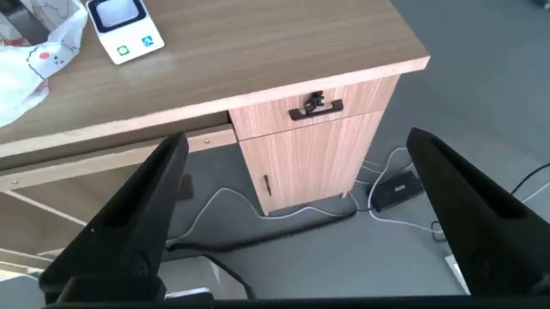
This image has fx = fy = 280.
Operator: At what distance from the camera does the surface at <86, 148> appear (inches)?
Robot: about 17.9 in
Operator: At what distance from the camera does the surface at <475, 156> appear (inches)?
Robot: about 48.7 in
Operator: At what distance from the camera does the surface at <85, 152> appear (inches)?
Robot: about 17.9 in
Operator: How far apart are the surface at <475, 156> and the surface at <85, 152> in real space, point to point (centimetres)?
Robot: about 143.8 cm
